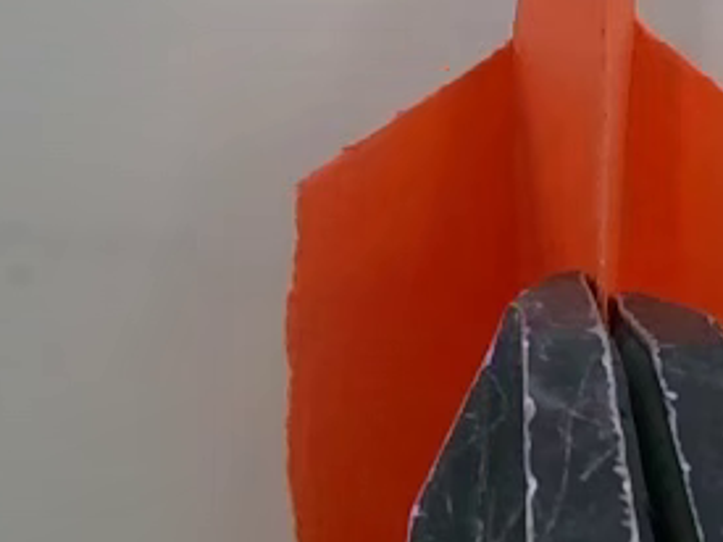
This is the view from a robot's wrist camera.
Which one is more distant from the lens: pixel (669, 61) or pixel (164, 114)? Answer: pixel (164, 114)
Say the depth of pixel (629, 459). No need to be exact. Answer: 7 centimeters
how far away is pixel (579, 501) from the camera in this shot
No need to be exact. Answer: 6 centimeters
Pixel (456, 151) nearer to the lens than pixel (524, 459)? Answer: nope
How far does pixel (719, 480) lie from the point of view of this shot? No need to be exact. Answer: 6 centimeters
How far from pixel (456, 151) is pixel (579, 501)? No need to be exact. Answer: 8 centimeters
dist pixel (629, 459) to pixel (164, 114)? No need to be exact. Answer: 12 centimeters
